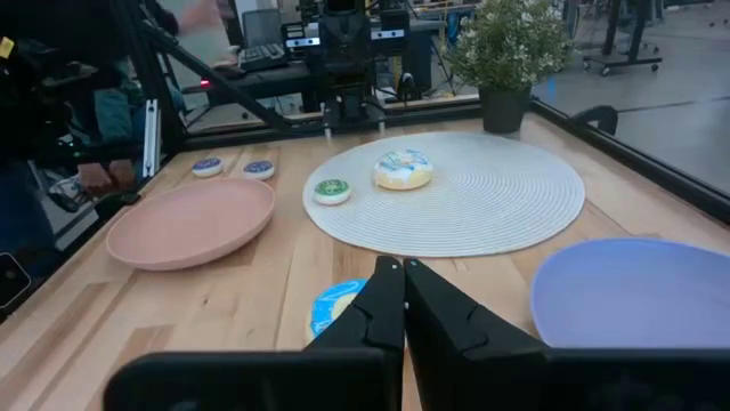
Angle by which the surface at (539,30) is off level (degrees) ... 75 deg
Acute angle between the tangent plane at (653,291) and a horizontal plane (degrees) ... 2 deg
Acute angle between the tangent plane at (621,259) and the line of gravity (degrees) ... 52 deg
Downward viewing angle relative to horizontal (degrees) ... 30 deg
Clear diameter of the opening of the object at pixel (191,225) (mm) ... 188 millimetres
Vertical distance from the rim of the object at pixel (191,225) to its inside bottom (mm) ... 22 millimetres
